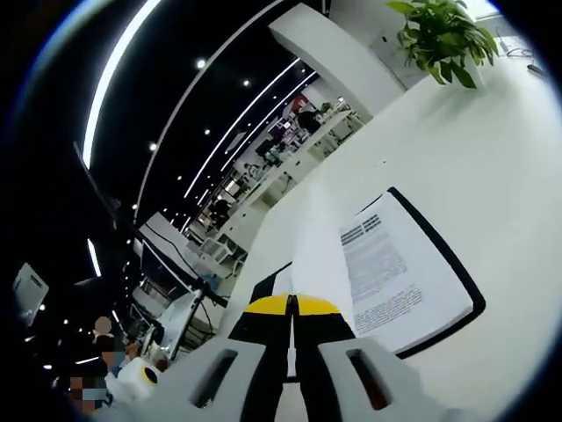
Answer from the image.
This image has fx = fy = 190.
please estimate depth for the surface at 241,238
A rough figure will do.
293 cm or so.
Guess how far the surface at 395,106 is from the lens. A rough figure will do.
Close to 72 cm.
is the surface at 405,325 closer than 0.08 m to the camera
no
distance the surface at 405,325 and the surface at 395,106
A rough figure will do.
My estimate is 98 cm.
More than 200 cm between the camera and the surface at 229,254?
yes
